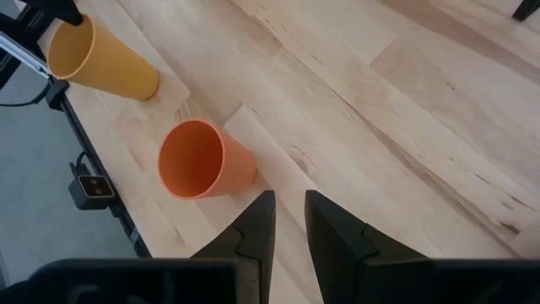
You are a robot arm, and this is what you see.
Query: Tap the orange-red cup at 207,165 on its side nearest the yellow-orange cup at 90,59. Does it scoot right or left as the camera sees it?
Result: right
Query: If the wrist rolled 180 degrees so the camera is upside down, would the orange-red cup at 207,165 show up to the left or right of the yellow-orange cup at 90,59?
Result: left
